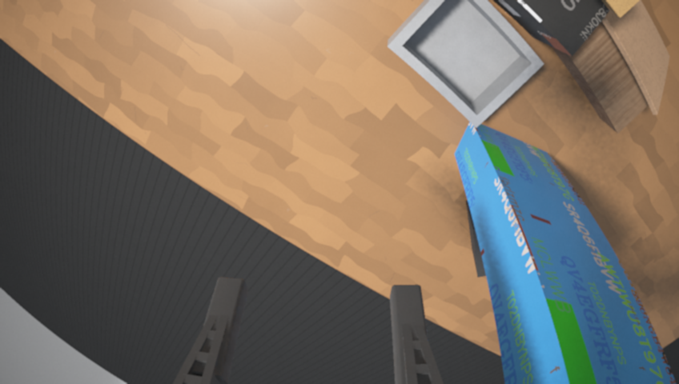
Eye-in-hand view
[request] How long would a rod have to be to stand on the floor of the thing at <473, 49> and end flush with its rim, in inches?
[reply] 1.0 inches.
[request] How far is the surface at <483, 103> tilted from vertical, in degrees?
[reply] 1°.
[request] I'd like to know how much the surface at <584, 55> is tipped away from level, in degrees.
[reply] 0°.
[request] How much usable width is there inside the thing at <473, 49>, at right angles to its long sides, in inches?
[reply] 2.2 inches.
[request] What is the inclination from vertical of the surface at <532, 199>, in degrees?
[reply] 0°.
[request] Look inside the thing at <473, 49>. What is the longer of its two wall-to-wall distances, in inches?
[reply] 2.9 inches.
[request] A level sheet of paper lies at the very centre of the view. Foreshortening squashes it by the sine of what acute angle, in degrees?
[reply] 55°.
